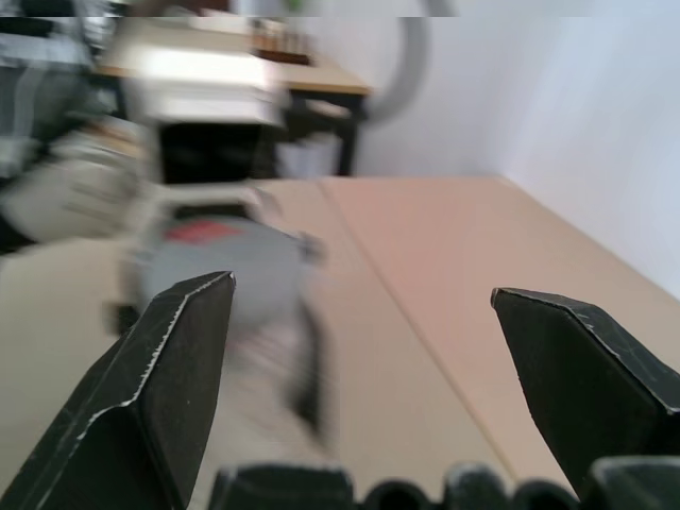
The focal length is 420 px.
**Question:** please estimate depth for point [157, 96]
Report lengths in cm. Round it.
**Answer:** The depth is 14 cm.

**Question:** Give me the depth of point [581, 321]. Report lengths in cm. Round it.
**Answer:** It's roughly 7 cm from the lens.

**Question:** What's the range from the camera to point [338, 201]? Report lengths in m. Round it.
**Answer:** I'd estimate 0.66 m.

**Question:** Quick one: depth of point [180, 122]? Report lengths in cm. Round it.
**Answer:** Looks like 14 cm.

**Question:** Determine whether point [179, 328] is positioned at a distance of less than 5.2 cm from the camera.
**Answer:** no

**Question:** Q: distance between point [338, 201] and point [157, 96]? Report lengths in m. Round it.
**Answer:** That's roughly 0.53 m.

